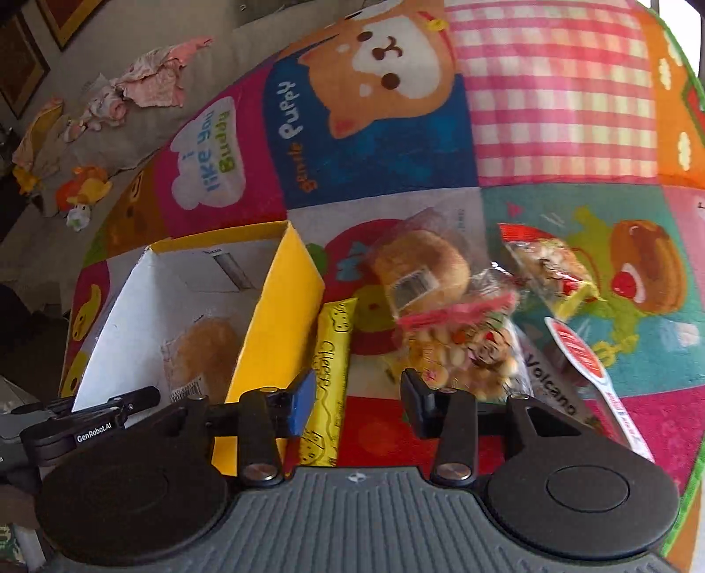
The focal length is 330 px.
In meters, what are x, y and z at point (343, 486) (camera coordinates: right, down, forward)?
(-0.003, 0.035, 0.053)

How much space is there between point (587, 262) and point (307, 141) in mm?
276

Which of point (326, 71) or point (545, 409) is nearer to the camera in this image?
point (545, 409)

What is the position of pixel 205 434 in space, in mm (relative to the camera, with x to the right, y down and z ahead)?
(-37, 33, 69)

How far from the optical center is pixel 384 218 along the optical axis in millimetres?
297

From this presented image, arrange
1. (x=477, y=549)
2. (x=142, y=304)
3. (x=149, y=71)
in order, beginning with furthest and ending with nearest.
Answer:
(x=149, y=71) → (x=142, y=304) → (x=477, y=549)

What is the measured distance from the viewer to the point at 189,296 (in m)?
0.307

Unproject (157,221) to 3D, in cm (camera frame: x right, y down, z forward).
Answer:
(-28.5, -10.8, 39.6)

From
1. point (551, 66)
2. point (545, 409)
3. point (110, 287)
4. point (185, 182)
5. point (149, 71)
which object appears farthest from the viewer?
point (149, 71)

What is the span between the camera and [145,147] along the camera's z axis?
1021 millimetres

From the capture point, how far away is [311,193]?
0.325m

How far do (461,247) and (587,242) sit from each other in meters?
0.120

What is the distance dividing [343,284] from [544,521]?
24.8 centimetres

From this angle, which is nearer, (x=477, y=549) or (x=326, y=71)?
(x=477, y=549)

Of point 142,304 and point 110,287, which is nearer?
point 142,304

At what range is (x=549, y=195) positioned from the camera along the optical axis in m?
0.248

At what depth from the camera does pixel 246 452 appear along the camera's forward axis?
6.2 cm

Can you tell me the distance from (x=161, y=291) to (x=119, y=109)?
3.796 feet

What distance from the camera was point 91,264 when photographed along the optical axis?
492mm

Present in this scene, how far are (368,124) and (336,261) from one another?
0.131m

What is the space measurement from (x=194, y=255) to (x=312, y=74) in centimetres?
20.8

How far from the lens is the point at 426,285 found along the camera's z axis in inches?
7.94

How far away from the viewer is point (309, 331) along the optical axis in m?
0.254
